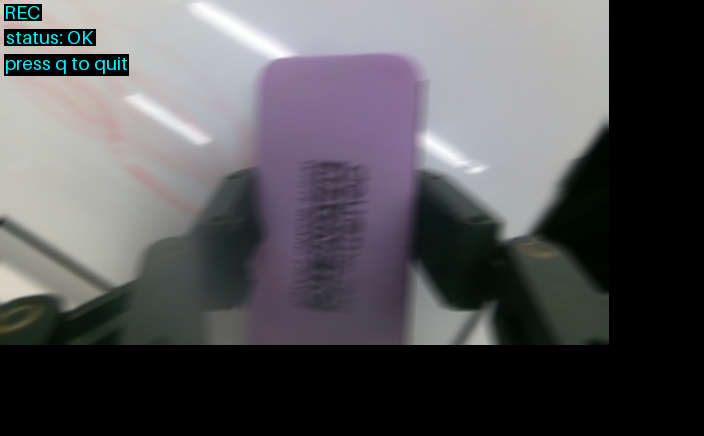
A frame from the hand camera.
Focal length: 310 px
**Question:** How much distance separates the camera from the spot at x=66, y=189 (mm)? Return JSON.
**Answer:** {"estimate_mm": 126}

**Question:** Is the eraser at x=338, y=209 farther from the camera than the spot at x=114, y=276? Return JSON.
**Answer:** {"estimate": false}

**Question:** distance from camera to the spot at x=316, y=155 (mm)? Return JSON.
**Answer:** {"estimate_mm": 85}

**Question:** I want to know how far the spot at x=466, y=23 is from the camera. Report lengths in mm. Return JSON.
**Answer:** {"estimate_mm": 124}

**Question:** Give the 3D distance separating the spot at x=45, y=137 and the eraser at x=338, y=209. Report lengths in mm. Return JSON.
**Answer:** {"estimate_mm": 124}

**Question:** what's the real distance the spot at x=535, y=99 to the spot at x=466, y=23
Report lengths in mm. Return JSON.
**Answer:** {"estimate_mm": 41}

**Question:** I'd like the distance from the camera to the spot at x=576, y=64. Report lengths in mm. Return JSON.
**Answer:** {"estimate_mm": 124}

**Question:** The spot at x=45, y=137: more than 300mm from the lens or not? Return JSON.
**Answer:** {"estimate": false}

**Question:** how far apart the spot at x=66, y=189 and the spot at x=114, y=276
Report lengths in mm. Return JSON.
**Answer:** {"estimate_mm": 40}

